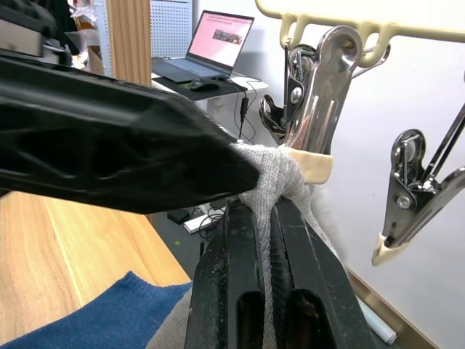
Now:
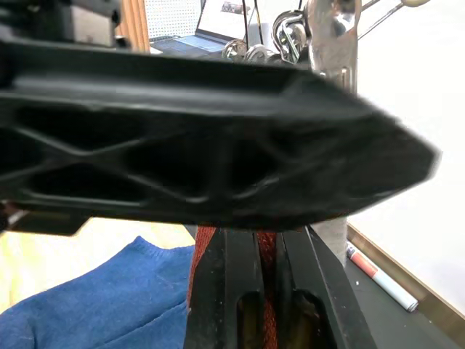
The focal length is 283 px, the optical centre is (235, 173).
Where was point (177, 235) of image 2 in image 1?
[170, 271]
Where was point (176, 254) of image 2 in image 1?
[170, 294]
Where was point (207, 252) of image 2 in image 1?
on the gripper
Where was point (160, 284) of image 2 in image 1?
[153, 328]
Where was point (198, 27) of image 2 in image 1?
[189, 51]
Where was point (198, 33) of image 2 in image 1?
[189, 57]
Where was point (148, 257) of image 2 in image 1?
[140, 296]
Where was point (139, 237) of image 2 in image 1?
[130, 272]
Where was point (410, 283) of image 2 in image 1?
[389, 314]
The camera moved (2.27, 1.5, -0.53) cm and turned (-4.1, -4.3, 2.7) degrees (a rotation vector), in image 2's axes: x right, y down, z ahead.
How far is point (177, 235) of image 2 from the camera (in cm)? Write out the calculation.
Match in image 1: (170, 271)
Lens distortion: small
With the camera's turn undone = (170, 271) rotated by (4.1, 4.3, -2.7) degrees = (197, 250)
Shift in x = 197 - 177 = 20 px
Pixels from centre = 197 - 235 = -38 px
Depth = (focal length × move right - pixels from centre × move ahead) / shift = (283 × 2.27 - (-38) × (-0.53)) / 20 = (642.41 - 20.14) / 20 = 622.27 / 20 = 31.1 cm
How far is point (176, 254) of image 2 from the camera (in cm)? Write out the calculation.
Match in image 1: (170, 294)
Lens distortion: small
With the camera's turn undone = (170, 294) rotated by (4.1, 4.3, -2.7) degrees = (199, 272)
Shift in x = 199 - 176 = 23 px
Pixels from centre = 199 - 235 = -36 px
Depth = (focal length × move right - pixels from centre × move ahead) / shift = (283 × 2.27 - (-36) × (-0.53)) / 23 = (642.41 - 19.08) / 23 = 623.33 / 23 = 27.1 cm
